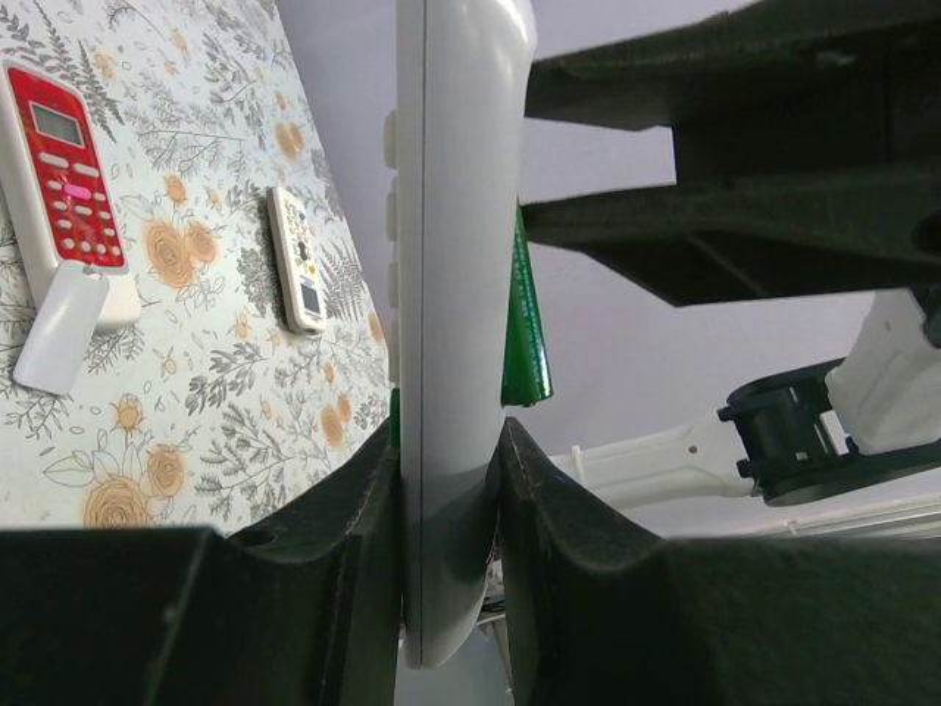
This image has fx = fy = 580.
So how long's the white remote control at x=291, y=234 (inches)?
approximately 5.3 inches
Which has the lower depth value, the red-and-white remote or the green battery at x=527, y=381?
the green battery
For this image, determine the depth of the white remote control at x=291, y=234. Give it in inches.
approximately 19.9 inches
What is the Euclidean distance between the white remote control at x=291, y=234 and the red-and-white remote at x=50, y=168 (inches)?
approximately 9.4 inches
